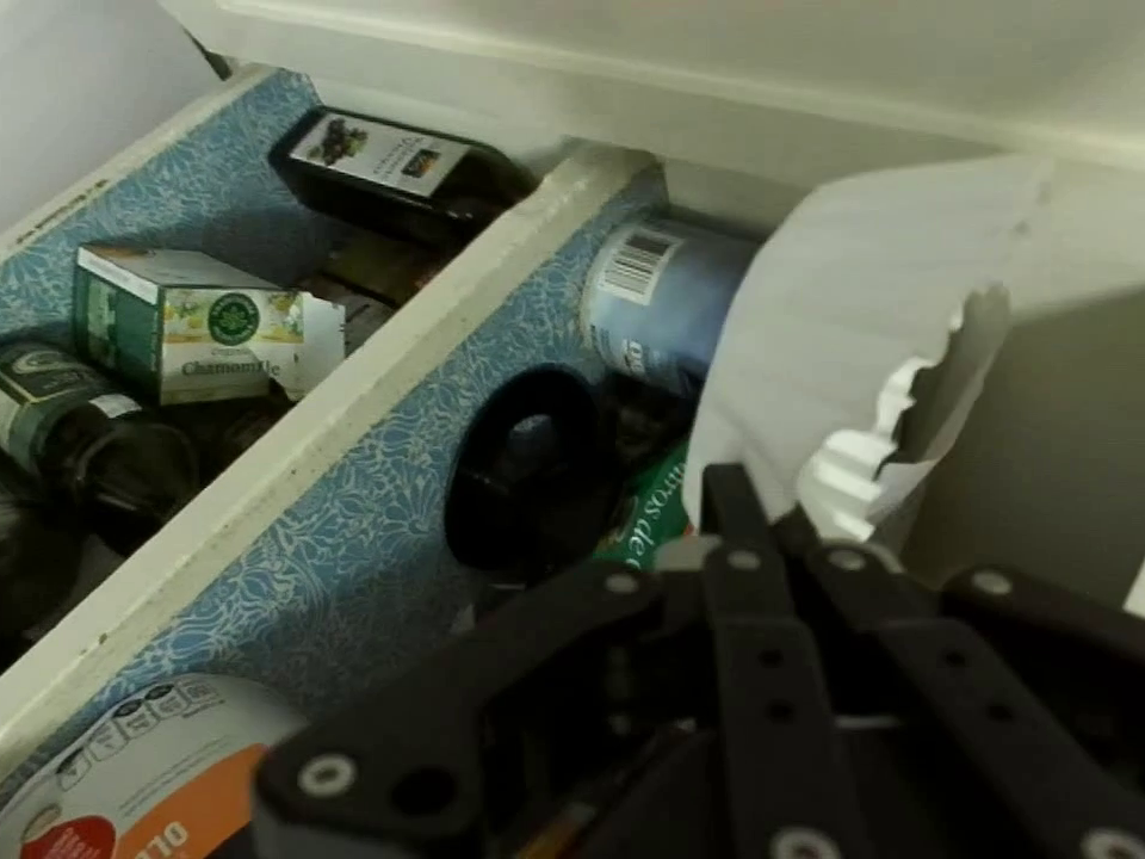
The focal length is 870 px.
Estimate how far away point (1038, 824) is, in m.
0.072
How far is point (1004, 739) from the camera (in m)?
0.084
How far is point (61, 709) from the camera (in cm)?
29.8
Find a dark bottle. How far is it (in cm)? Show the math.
Position in the image: (45, 407)
Edges: (38, 476), (118, 388)
Size in the image = sqrt((118 - 38)^2 + (476 - 388)^2) = 119 px
Real size ≈ 5.8 cm
Depth = focal length * real size / size in the image = 870 * 5.8 / 119 = 42.4 cm
